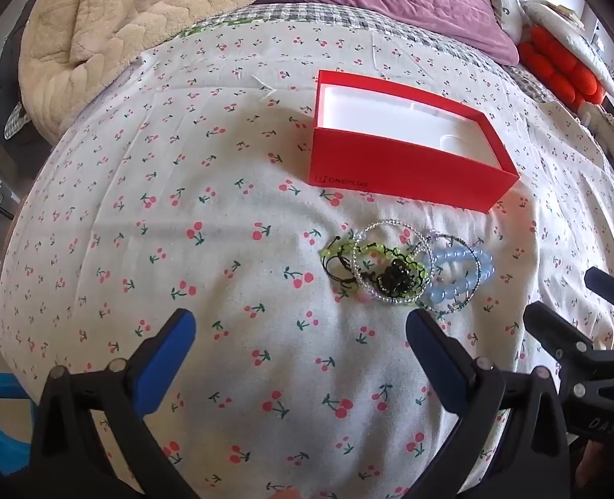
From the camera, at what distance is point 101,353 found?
12.6 cm

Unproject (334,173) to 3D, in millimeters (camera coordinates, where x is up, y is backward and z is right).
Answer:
(56, -177, 20)

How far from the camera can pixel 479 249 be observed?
0.594 feet

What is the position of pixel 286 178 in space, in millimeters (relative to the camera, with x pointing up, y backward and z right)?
(53, -182, -16)

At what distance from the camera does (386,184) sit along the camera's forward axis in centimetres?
18.2

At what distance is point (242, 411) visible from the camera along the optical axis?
4.70 inches

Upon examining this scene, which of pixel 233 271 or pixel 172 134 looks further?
pixel 172 134

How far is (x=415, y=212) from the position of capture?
0.185 meters

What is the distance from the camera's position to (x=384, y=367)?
138mm

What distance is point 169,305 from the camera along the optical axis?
14.4 centimetres

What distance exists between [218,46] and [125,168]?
0.842 ft

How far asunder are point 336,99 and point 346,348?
195mm

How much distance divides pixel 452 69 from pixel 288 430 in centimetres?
52.4

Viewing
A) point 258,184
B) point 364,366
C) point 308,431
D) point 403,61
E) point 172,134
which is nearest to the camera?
point 308,431

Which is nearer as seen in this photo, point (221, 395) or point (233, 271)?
point (221, 395)

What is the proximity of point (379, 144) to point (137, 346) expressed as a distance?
0.211 metres

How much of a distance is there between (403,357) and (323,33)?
0.427m

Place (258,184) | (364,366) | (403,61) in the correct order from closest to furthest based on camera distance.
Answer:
1. (364,366)
2. (258,184)
3. (403,61)

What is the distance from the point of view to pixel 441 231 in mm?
183

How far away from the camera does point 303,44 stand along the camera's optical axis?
283 millimetres

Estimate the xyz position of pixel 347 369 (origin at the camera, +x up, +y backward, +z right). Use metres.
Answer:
(-0.072, -0.137, 0.025)

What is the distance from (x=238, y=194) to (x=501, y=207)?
254mm

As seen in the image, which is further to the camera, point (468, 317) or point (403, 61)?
point (403, 61)
